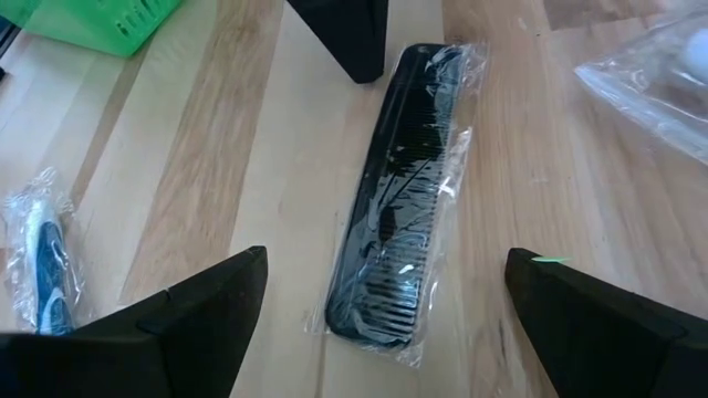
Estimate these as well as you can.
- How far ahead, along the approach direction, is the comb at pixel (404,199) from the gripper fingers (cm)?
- 2.7 centimetres
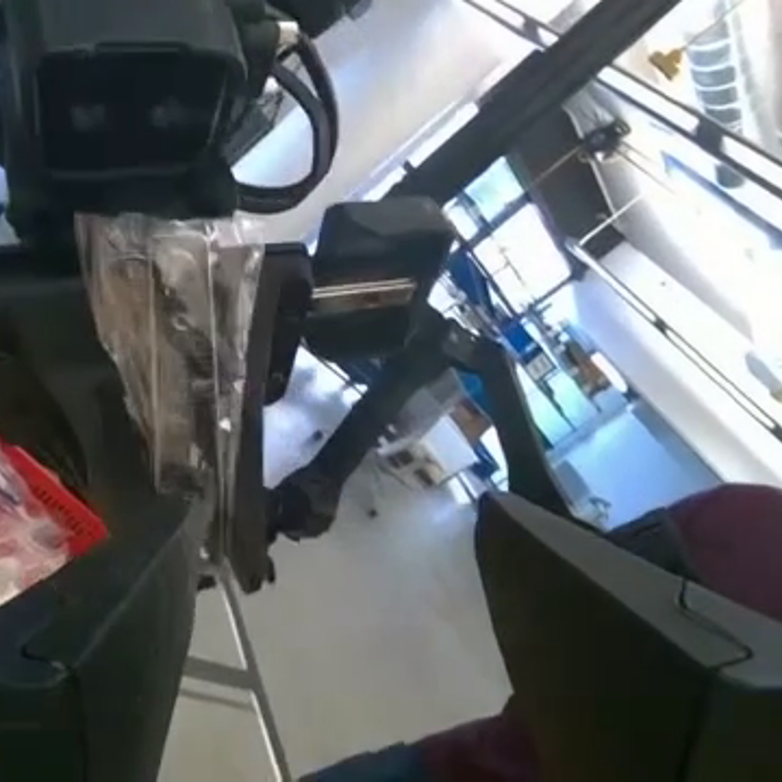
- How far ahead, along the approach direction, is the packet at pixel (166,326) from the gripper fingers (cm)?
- 4.0 centimetres
